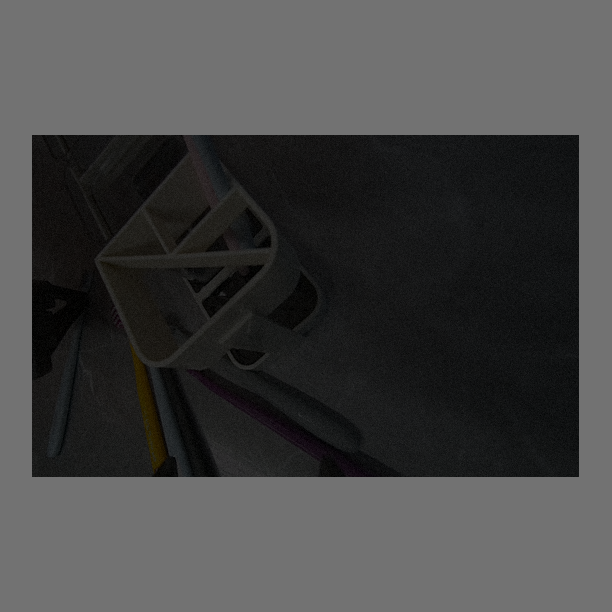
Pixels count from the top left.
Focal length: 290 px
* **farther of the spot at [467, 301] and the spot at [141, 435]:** The spot at [141, 435]
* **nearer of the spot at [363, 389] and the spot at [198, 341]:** The spot at [198, 341]
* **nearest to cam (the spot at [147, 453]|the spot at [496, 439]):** The spot at [496, 439]
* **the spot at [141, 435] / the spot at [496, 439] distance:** 0.255 m
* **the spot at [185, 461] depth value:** 0.216 m
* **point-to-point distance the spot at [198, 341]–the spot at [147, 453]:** 0.182 m
